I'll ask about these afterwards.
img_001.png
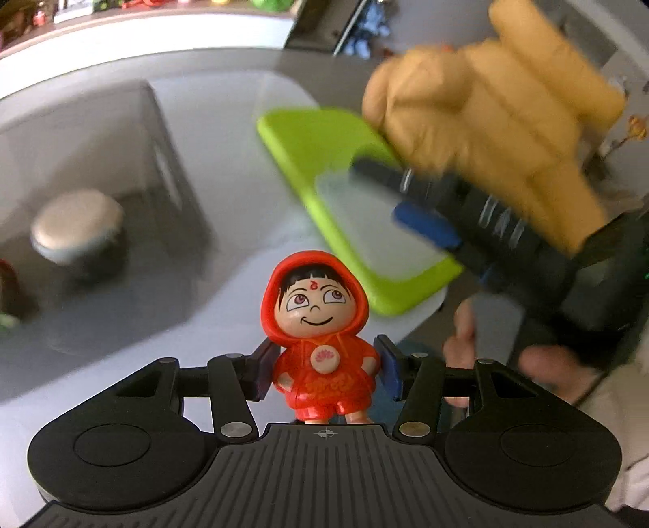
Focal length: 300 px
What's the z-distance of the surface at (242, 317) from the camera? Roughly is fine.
about 315mm
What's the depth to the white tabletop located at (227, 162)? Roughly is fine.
about 407mm
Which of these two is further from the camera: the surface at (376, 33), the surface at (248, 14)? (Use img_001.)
the surface at (376, 33)
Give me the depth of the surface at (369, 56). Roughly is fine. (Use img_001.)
about 2037mm
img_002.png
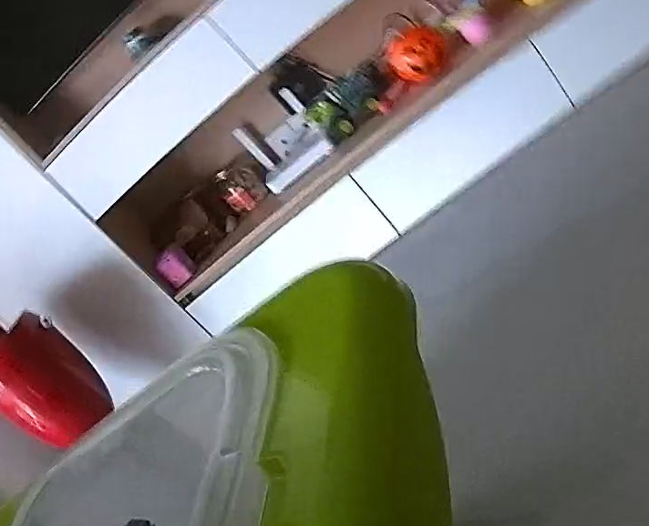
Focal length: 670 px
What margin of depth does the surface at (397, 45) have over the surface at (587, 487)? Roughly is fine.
about 1544mm
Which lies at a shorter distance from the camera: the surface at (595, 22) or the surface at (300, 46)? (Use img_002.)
the surface at (595, 22)
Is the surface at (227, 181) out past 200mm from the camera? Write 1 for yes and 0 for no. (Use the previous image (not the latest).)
1
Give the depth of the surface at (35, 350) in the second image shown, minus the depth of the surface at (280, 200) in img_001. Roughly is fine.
1228mm
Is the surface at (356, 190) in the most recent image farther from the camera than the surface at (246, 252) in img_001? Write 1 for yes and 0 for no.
1
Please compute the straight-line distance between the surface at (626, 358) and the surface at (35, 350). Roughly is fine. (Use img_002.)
about 1602mm
